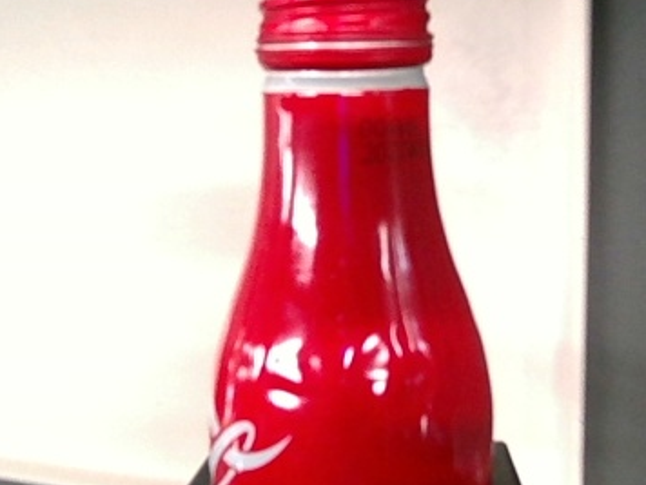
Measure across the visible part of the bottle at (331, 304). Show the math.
Physical span ≈ 3.8 cm
Opposite edges: (234, 304), (467, 304)
Apparent span = 467 - 234 = 233 px
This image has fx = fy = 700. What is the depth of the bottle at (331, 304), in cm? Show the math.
Depth = focal length * physical span / apparent span = 700 * 3.8 / 233 = 11.4 cm
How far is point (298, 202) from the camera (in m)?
0.106
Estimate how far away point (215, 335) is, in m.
0.317
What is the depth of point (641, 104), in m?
0.256
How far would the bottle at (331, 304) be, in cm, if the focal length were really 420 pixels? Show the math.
Depth = focal length * physical span / apparent span = 420 * 3.8 / 233 = 6.8 cm
